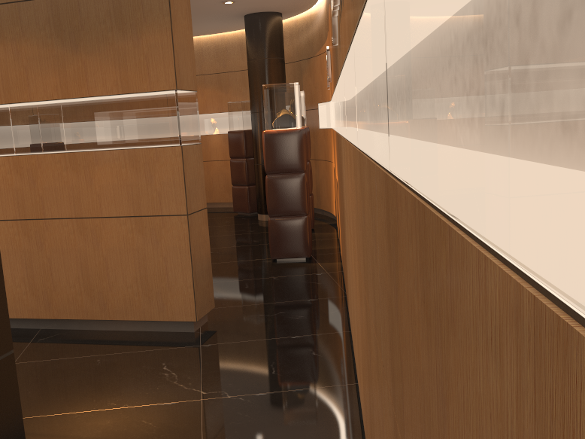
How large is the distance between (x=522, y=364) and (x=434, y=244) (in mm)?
349

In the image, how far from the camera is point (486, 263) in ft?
1.71

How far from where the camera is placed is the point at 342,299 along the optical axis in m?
5.91

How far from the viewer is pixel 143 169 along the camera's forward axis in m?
5.00

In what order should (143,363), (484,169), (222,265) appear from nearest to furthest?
(484,169)
(143,363)
(222,265)

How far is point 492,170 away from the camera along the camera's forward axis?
1.68 feet

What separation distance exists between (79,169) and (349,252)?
7.49 feet

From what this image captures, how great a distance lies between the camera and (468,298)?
0.60m

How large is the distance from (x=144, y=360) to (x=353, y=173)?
7.73ft

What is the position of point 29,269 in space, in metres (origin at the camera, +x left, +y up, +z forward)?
(2.15, -0.41, 5.37)

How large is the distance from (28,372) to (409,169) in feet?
13.6

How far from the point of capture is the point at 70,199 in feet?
17.0

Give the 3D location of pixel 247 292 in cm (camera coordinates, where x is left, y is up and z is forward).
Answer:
(44, -70, 634)

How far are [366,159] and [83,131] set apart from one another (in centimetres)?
362

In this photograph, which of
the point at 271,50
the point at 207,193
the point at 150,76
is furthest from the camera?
the point at 207,193

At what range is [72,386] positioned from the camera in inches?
164

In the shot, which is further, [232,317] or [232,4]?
[232,4]

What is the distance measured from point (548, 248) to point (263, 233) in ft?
31.0

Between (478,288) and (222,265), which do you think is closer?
(478,288)

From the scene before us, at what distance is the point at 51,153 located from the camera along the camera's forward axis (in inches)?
203

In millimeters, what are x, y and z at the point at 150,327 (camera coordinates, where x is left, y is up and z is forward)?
(1137, -858, 5260)

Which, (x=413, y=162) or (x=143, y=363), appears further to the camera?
(x=143, y=363)

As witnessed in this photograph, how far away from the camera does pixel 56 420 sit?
3673 millimetres
